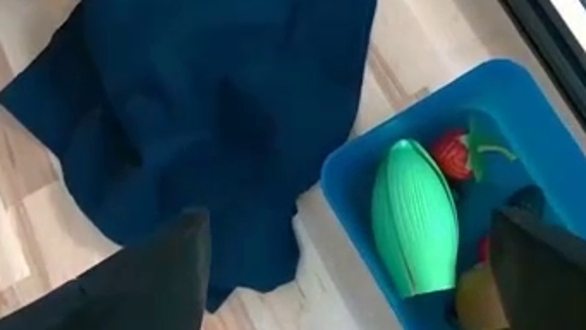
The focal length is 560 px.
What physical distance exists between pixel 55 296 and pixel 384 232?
263mm

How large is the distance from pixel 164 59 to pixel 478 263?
0.233m

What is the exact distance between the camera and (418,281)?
310 millimetres

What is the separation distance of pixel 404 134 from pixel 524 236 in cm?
25.2

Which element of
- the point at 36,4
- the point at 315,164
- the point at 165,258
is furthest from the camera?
the point at 36,4

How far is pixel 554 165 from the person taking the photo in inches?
12.75

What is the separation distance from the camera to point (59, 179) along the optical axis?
385 mm

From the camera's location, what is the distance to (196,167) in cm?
35.4

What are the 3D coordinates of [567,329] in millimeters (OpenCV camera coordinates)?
(39, 23, 80)

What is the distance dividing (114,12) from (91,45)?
0.025 m

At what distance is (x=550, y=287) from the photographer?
0.083m

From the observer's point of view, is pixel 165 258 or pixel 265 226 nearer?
pixel 165 258

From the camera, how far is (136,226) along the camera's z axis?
14.05 inches

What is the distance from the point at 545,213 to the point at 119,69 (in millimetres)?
280

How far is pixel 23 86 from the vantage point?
1.284ft

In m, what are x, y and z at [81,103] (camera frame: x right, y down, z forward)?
(-0.146, -0.042, 0.384)

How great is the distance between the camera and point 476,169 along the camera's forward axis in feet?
1.082

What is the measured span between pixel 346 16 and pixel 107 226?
8.14 inches

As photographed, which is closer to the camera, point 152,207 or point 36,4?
point 152,207

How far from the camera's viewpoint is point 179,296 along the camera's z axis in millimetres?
87

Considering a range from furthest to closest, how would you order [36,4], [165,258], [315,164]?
1. [36,4]
2. [315,164]
3. [165,258]

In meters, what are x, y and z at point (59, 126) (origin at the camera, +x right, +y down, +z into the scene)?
(-0.161, -0.027, 0.386)

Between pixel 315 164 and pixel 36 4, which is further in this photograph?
pixel 36 4
